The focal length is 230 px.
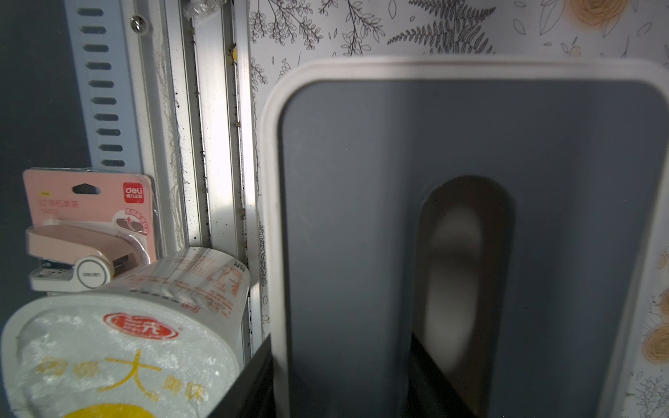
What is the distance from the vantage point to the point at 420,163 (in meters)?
0.068

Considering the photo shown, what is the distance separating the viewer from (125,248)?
183mm

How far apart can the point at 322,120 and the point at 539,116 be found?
0.061m

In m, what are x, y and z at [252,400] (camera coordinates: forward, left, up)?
(0.065, 0.024, -0.049)

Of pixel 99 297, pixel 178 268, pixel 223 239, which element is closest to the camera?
pixel 99 297

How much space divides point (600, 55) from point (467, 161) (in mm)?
209

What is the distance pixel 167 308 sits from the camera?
4.06 inches

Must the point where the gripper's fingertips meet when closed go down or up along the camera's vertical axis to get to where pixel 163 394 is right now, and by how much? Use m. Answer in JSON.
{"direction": "down", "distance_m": 0.033}

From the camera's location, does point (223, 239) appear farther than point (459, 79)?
Yes

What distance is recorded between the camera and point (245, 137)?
0.600 ft

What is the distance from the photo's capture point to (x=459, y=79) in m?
0.063

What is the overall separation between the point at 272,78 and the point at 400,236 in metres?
0.159

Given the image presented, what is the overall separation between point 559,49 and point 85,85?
0.354 m

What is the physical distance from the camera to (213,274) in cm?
15.6

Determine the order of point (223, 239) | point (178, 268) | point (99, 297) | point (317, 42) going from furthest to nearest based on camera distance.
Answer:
point (223, 239), point (317, 42), point (178, 268), point (99, 297)

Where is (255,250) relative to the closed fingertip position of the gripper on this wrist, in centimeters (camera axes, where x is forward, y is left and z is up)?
(10.5, 7.2, 1.9)

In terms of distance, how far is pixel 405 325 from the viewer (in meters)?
0.078

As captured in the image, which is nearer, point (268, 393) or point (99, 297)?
point (268, 393)

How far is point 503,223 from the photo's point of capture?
0.076m

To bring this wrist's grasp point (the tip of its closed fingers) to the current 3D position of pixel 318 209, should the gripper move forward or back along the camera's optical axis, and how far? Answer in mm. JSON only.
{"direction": "back", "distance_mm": 26}

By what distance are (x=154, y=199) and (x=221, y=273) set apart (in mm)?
86

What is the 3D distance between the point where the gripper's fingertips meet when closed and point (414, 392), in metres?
0.036

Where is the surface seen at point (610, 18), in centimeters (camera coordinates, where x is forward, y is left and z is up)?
(16.8, -19.6, 12.9)

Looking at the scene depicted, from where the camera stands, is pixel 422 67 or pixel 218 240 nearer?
pixel 422 67

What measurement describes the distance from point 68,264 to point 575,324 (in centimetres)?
29.4

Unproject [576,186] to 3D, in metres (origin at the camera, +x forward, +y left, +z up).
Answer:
(0.070, -0.071, 0.007)

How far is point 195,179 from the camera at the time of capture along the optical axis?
187mm
